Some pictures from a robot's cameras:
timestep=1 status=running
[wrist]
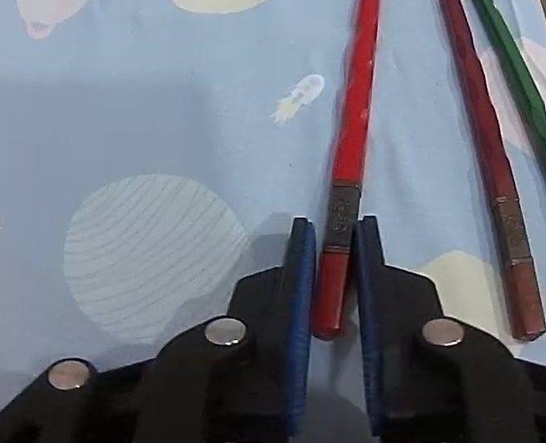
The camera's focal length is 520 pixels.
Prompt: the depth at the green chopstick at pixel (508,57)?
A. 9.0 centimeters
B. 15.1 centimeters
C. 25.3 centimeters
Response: B

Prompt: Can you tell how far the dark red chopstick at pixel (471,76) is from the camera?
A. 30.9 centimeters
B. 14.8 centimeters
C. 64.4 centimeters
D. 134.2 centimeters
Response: B

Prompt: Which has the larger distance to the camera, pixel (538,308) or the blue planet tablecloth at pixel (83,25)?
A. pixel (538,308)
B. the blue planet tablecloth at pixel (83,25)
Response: B

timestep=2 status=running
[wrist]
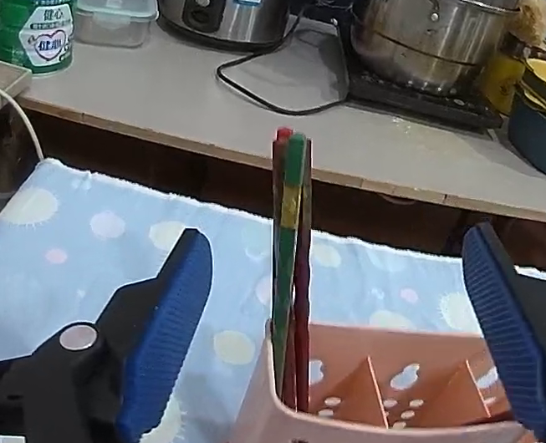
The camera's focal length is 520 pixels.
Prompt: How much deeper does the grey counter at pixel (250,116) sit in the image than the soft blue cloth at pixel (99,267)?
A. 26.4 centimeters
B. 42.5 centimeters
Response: A

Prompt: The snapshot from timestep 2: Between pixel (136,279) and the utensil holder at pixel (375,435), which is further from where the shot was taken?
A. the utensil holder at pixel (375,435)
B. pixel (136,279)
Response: B

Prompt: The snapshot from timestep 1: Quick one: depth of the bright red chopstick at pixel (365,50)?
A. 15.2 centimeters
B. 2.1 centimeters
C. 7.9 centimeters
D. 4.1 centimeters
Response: A

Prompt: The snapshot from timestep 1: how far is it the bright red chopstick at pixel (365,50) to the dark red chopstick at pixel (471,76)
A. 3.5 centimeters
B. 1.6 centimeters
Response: A

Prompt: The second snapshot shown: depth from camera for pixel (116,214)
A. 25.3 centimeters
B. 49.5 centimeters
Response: B

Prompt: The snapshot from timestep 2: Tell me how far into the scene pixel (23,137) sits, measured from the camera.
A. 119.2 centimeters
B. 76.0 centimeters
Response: B

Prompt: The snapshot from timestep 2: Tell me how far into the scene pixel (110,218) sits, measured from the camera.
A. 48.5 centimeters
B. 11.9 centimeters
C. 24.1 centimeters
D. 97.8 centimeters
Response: A

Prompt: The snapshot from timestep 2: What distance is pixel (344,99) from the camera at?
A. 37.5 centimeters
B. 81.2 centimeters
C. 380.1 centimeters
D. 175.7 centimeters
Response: B

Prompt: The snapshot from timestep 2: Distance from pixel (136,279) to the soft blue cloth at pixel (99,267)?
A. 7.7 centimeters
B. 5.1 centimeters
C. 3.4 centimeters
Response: C

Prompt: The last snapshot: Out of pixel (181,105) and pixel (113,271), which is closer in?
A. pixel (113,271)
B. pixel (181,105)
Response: A

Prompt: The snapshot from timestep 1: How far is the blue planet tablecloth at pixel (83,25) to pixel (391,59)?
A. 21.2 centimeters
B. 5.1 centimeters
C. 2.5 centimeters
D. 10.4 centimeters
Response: D

